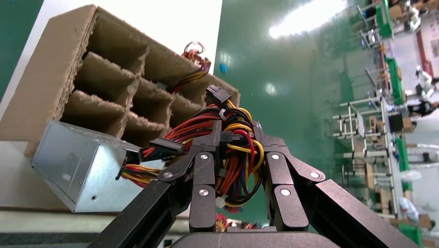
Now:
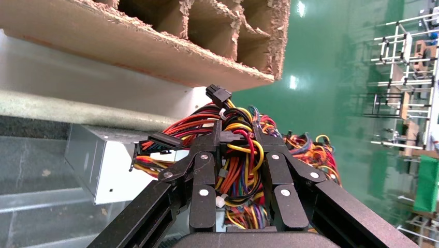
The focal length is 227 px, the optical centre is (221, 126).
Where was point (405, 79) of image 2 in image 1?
[365, 151]
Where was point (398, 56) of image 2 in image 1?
[355, 131]
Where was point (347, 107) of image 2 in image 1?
hidden
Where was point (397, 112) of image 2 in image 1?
[364, 181]
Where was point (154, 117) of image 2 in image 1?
hidden
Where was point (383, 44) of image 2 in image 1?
[340, 121]
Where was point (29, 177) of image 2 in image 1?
out of view
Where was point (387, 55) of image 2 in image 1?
[346, 130]
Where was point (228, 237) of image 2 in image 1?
on the gripper
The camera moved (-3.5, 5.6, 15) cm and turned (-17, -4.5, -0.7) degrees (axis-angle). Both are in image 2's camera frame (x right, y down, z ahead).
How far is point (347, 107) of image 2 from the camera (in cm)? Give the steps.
Match in image 1: hidden, so can't triangulate
Depth by eye ≈ 256.4 cm
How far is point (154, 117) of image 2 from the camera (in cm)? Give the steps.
Match in image 1: hidden, so can't triangulate
Depth by eye ≈ 31.0 cm
